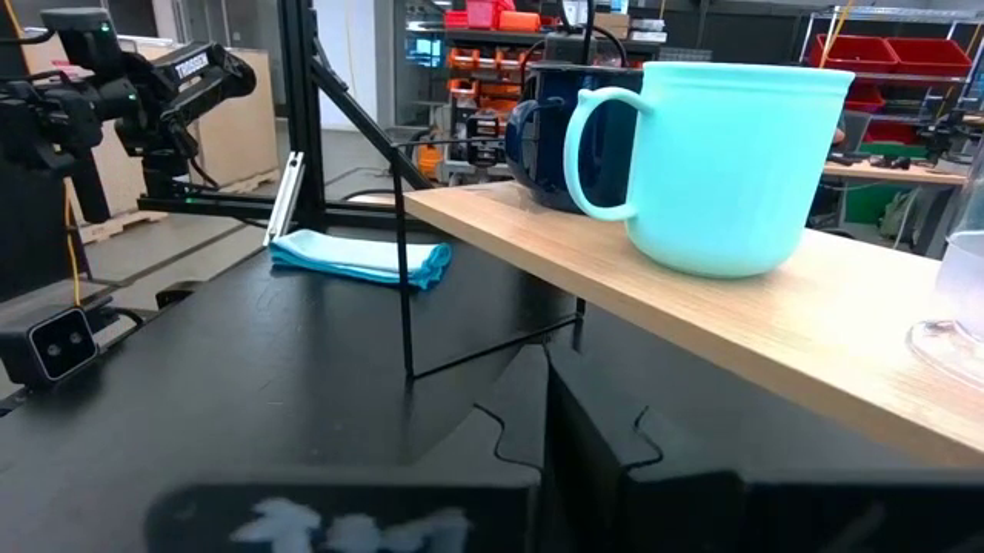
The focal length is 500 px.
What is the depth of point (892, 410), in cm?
13.9
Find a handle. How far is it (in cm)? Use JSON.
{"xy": [592, 99], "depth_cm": 21.1}
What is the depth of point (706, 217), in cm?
21.1
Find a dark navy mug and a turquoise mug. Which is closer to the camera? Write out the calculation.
Dark navy mug: at (534, 152), depth ≈ 30.9 cm
Turquoise mug: at (735, 123), depth ≈ 19.4 cm
Depths: 19.4 < 30.9
Closer to the camera: turquoise mug
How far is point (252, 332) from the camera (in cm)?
43.9
